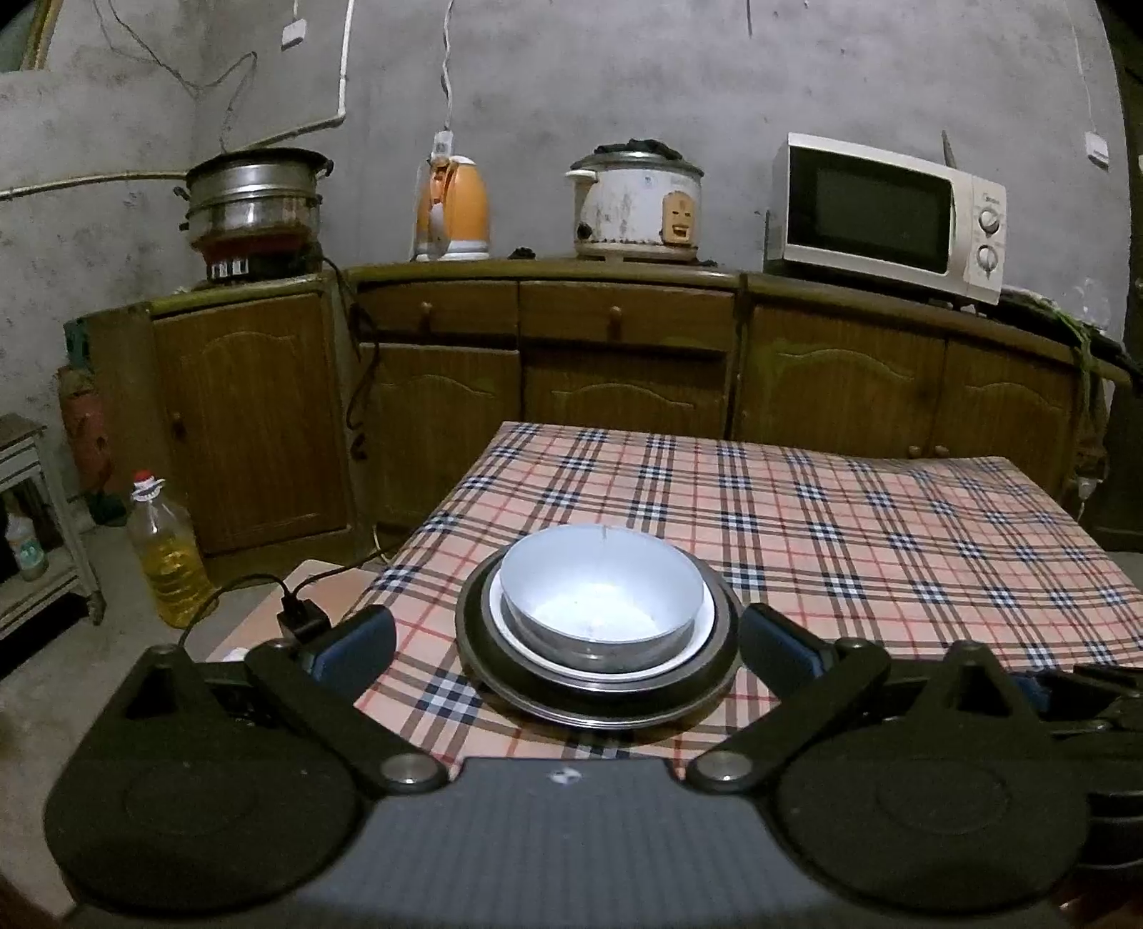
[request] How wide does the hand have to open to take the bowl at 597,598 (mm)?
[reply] 119 millimetres
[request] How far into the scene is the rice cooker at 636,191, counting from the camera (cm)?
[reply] 88.9 centimetres or so.
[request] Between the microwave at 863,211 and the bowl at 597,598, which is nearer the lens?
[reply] The closer one is the bowl.
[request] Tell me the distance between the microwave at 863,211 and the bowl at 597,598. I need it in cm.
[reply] Around 84.0 centimetres.
